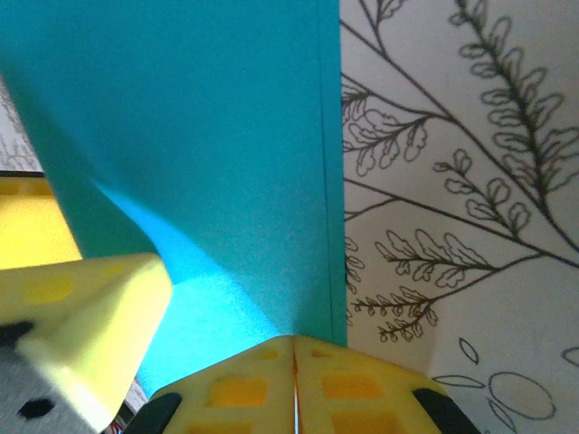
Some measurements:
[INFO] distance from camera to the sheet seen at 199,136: 2.8 in
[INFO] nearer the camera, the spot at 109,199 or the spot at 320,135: The spot at 320,135
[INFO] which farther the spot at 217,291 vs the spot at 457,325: The spot at 217,291
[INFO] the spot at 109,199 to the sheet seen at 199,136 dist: 1.6 in
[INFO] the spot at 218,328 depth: 4.0 in
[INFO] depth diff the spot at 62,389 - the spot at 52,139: -0.8 in
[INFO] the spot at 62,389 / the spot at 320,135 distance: 2.8 in
